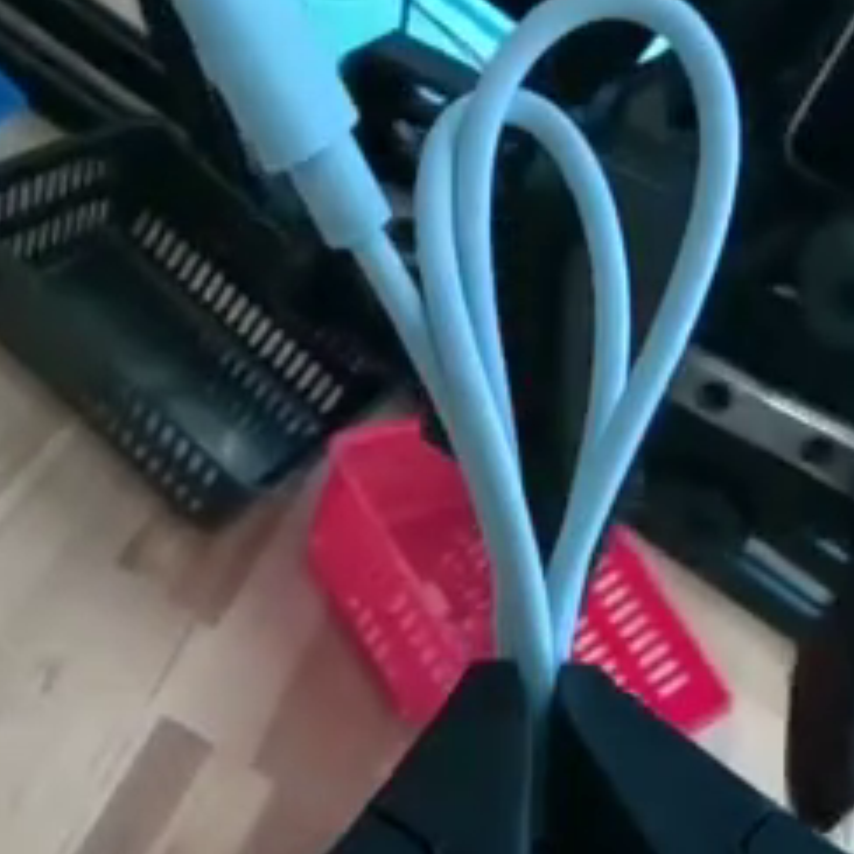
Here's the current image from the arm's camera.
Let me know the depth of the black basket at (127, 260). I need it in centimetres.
47.6 cm.
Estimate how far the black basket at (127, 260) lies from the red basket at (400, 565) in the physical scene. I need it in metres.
0.190 m.
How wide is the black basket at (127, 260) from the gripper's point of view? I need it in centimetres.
15.6 cm.
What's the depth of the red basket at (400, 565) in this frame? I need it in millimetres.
394 mm.
